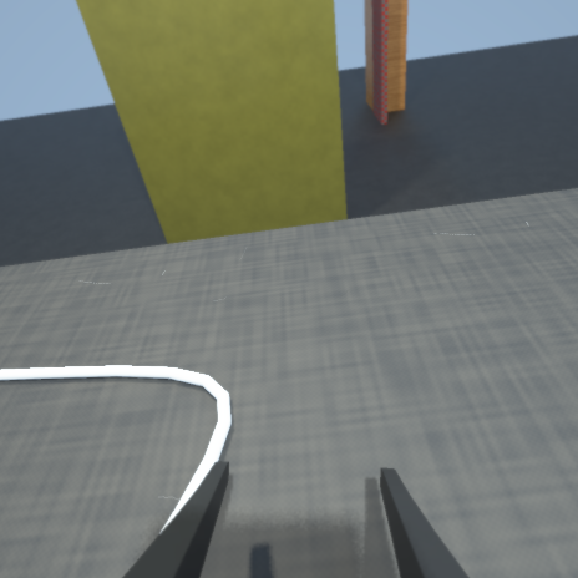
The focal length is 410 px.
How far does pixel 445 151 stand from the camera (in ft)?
6.843

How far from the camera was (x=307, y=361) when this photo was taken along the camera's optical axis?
203 millimetres

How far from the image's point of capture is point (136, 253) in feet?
1.029

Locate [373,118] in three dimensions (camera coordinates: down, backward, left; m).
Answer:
(-1.097, -2.662, -0.544)

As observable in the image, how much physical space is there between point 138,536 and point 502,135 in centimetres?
249.6

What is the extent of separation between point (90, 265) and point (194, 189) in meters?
1.220

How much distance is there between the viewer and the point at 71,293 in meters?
0.282

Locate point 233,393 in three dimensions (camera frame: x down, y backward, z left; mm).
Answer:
(49, -194, 26)

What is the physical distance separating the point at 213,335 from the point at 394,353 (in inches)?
3.85

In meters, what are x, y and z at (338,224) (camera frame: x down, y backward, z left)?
(-0.048, -0.306, -0.037)

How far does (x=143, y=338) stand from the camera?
0.235 metres

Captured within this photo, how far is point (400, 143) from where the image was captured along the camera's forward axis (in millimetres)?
2251

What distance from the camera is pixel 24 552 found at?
15.0cm

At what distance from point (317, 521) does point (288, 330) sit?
0.100m

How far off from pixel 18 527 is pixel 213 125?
1.338m

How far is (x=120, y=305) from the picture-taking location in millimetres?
263

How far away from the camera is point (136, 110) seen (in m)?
1.305
